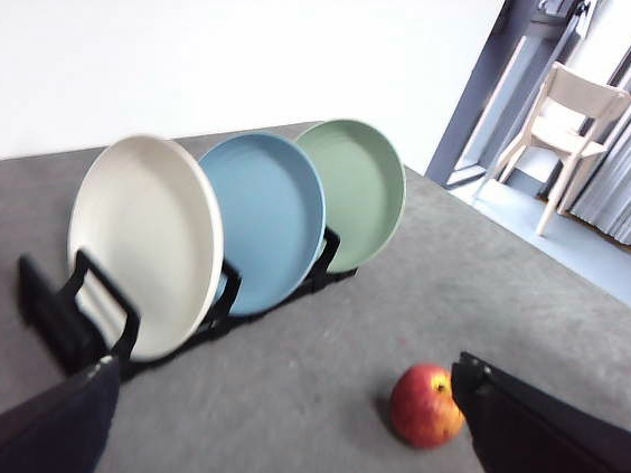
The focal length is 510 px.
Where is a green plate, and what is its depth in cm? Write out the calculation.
Pixel: (360, 168)
Endpoints: (341, 120), (375, 254)
Apparent size = √((375 − 341)² + (254 − 120)²) = 138 px
Physical size ≈ 18.6 cm
Distance from the camera = focal length × physical size / apparent size = 510 × 18.6 / 138 = 68.7 cm
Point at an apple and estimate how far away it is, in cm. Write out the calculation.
Pixel: (427, 418)
Endpoints: (411, 367), (435, 445)
Apparent size = √((435 − 411)² + (445 − 367)²) = 82 px
Physical size ≈ 7.5 cm
Distance from the camera = focal length × physical size / apparent size = 510 × 7.5 / 82 = 46.6 cm
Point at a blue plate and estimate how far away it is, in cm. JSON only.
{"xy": [263, 178], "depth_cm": 57.2}
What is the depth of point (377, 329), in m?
0.638
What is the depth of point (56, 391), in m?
0.109
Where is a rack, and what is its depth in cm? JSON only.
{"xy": [72, 336], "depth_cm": 42.2}
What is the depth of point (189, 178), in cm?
45.1
